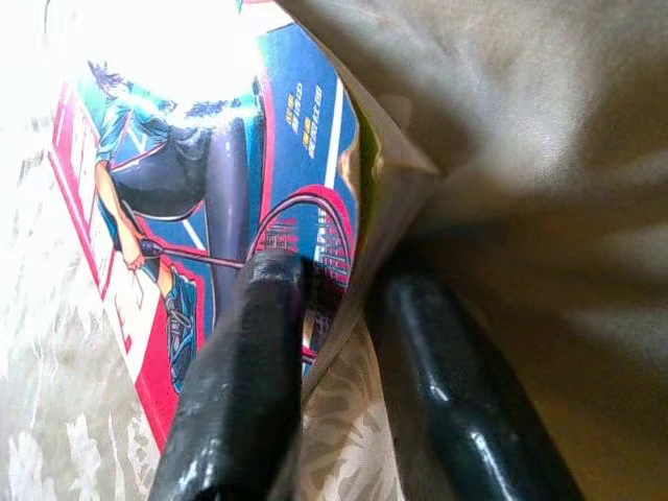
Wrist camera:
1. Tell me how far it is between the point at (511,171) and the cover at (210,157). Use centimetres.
Just about 8.6 centimetres.
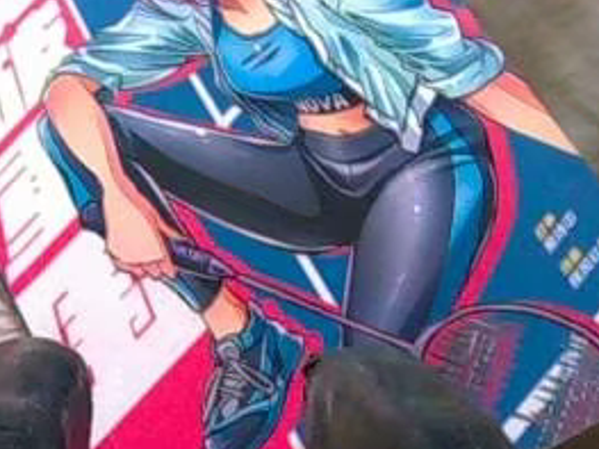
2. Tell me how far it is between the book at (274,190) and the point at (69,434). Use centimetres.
Just about 16.6 centimetres.
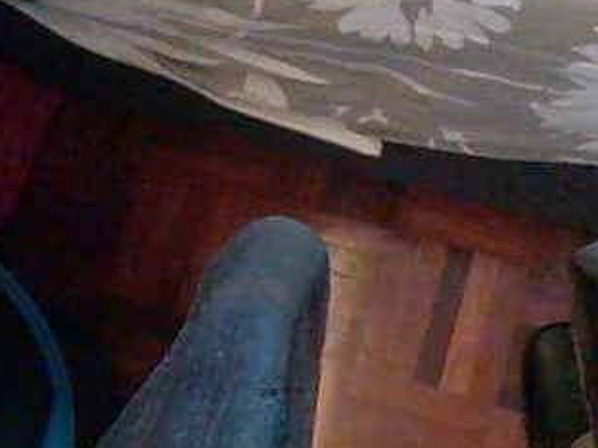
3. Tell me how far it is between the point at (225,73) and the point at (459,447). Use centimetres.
Just about 38.9 centimetres.
